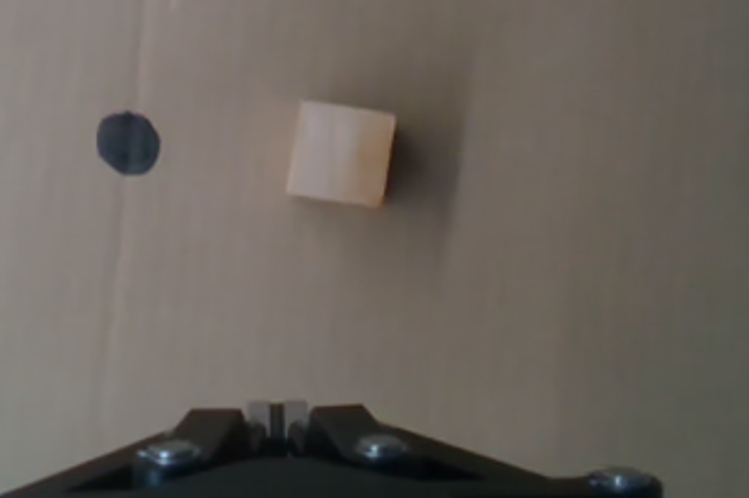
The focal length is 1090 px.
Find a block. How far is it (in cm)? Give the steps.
Location: (341, 155)
Opposite edges: (334, 202), (349, 106)
Span in pixels = √((349 - 334)² + (202 - 106)²) = 97 px
Actual span ≈ 3.0 cm
Depth = focal length · actual span / span in pixels = 1090 · 3.0 / 97 = 33.7 cm
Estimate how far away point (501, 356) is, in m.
0.358
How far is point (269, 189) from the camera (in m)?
0.362
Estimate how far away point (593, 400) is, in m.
0.357
